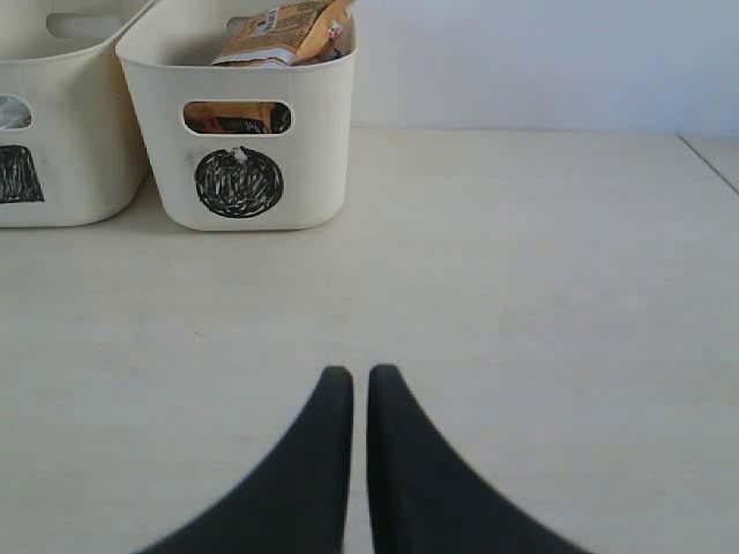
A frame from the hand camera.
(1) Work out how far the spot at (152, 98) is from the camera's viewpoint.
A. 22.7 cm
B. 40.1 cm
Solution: B. 40.1 cm
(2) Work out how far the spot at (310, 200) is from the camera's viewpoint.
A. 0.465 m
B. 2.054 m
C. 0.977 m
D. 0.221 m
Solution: A. 0.465 m
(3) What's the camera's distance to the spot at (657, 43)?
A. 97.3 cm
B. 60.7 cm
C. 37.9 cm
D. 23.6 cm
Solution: B. 60.7 cm
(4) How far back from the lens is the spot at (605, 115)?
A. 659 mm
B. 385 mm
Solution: A. 659 mm
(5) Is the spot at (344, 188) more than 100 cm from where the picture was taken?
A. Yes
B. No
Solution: B. No
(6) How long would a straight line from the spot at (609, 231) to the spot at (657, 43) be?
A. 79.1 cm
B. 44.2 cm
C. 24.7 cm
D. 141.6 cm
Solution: C. 24.7 cm
